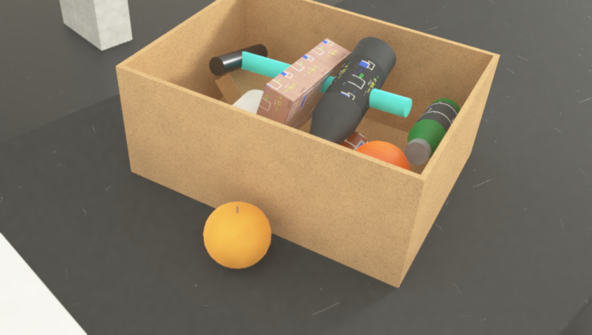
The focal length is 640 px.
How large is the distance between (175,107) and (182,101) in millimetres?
17

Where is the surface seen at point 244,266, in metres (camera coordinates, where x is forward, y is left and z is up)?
(0.739, 0.060, -0.115)

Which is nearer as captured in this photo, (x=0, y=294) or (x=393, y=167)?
(x=0, y=294)

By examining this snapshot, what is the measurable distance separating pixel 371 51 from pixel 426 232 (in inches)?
9.86

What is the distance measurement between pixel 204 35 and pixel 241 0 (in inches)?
4.07

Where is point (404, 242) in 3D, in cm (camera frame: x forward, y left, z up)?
(70.7, -12.1, -8.3)

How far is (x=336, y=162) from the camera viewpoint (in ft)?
2.26

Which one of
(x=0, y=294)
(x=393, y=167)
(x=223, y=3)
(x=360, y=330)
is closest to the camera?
(x=0, y=294)

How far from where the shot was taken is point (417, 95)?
94.2 centimetres

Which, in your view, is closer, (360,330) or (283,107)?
(360,330)

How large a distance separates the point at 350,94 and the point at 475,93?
154mm

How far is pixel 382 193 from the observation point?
0.68 meters

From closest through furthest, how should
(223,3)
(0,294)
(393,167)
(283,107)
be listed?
(0,294) → (393,167) → (283,107) → (223,3)

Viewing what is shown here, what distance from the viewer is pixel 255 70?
90.4 centimetres

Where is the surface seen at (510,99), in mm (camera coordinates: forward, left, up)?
(1081, -365, 116)

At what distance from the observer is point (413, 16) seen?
129.9 cm

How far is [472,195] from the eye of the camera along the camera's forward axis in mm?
889

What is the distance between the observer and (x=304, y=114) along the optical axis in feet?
2.80

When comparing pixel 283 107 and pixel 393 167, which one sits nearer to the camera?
pixel 393 167

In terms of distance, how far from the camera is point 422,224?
0.74 metres

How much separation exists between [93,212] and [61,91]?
1814mm

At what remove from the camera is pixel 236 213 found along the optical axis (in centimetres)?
73.1

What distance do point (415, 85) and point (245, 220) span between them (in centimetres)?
36.1
